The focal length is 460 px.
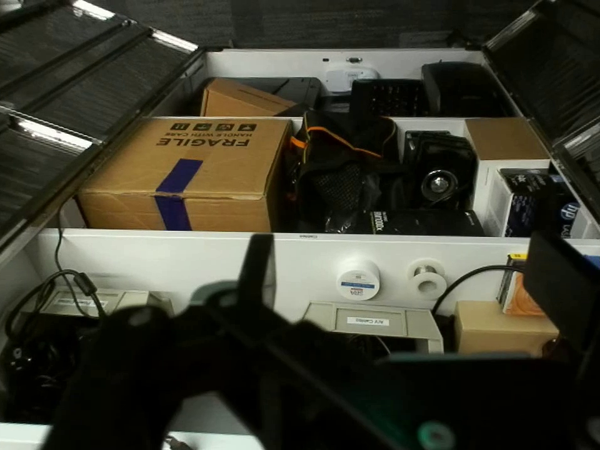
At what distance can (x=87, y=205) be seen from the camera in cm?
82.1

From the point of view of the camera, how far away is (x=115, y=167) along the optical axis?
33.99 inches

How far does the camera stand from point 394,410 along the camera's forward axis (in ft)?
0.229

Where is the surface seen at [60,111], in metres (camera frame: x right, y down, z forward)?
(-0.455, -0.217, 0.911)

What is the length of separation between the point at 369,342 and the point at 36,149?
25.91 inches

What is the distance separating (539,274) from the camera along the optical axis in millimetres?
147

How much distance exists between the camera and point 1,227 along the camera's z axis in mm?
673

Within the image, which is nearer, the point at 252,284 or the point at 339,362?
the point at 339,362

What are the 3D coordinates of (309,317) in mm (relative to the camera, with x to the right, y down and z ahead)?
(16, 146, 719)

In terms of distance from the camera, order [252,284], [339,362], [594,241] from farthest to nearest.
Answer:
[594,241]
[252,284]
[339,362]

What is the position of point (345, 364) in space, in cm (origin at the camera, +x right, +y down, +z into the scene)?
(0.8, 2.6, 8.4)

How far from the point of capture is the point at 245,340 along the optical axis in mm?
98

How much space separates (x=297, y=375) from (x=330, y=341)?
1.0cm

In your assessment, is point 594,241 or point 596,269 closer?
point 596,269

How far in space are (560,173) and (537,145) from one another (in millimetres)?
103

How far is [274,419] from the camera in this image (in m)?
0.100

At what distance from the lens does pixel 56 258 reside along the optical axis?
30.79 inches

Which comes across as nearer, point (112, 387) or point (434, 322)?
point (112, 387)

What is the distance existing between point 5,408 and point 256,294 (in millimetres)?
742

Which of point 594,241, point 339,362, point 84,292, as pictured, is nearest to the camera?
point 339,362

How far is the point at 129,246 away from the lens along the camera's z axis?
75.9 centimetres

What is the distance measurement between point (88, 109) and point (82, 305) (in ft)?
1.427

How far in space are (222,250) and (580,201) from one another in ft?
1.714
